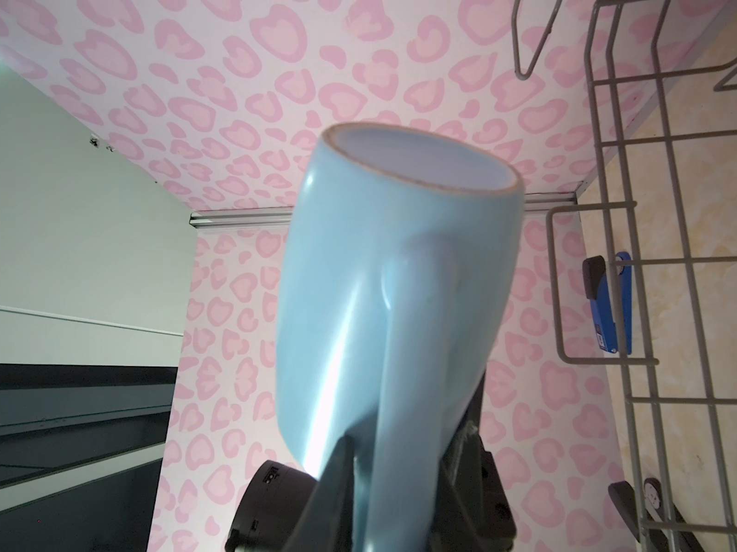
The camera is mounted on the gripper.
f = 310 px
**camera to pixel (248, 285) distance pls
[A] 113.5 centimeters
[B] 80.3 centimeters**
B

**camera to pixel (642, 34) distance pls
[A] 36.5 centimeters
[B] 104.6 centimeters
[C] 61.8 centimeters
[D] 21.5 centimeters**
A

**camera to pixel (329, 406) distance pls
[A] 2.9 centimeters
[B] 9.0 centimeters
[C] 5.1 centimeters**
B

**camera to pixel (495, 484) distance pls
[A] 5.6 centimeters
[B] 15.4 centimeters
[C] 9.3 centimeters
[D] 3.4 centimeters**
B

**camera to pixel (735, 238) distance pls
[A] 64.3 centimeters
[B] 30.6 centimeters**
B

